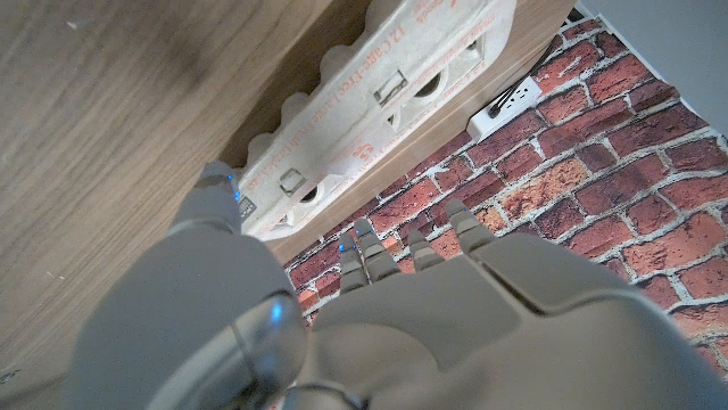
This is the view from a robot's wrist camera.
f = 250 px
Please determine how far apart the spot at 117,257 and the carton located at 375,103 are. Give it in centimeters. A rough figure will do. 31 centimeters
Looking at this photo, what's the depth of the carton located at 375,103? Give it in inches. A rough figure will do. 7 inches
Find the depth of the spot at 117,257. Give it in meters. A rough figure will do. 0.27 meters
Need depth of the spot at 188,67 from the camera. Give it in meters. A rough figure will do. 0.15 meters
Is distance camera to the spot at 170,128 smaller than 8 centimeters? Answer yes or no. no
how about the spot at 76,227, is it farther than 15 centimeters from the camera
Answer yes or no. yes
